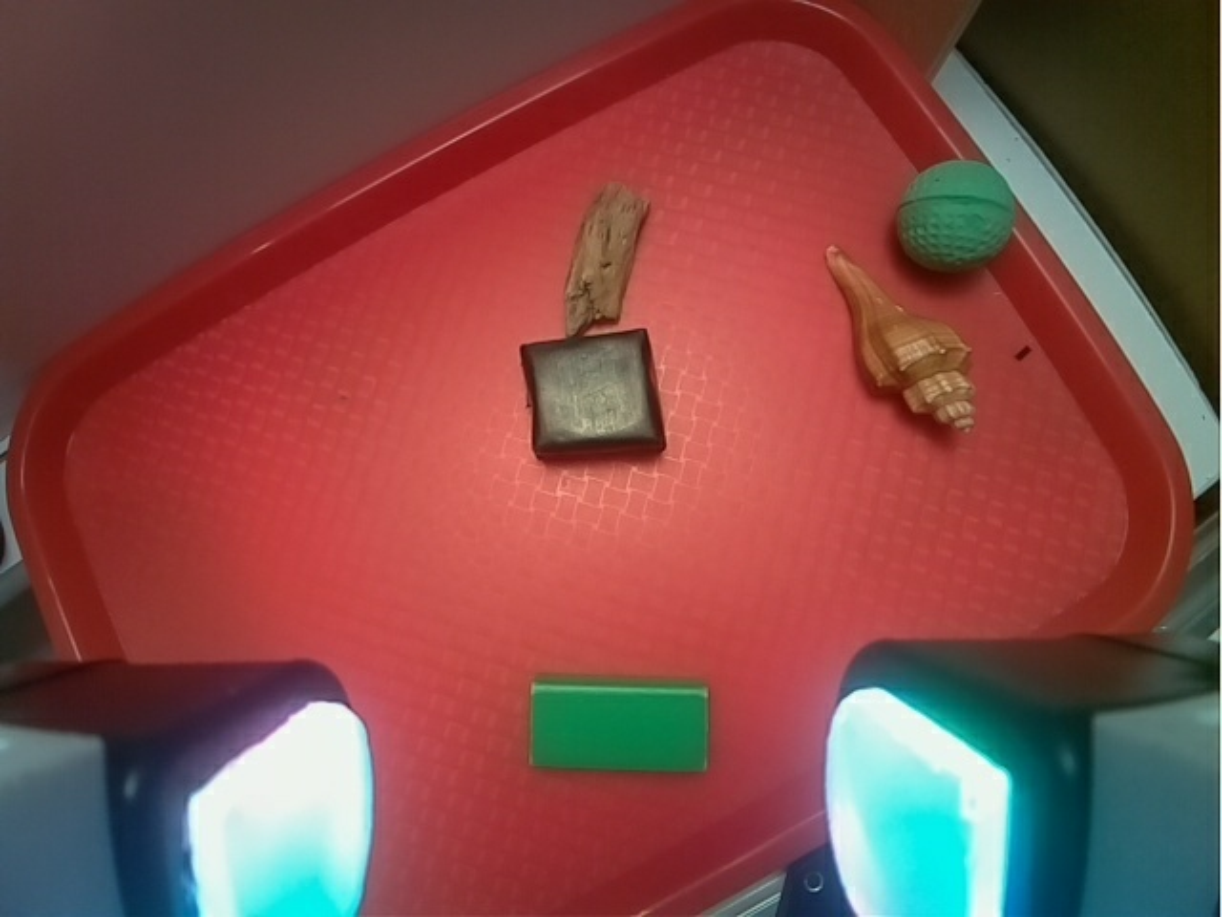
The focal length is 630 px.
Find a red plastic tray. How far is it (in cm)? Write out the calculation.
Location: (277, 463)
Edge pixels: (373, 164), (811, 845)
Span in the image = √((811 - 373)² + (845 - 164)²) = 810 px
Real span ≈ 30.6 cm
Depth = focal length × real span / span in the image = 630 × 30.6 / 810 = 23.8 cm
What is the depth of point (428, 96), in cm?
24.1
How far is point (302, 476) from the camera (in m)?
0.25
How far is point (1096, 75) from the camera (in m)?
0.22
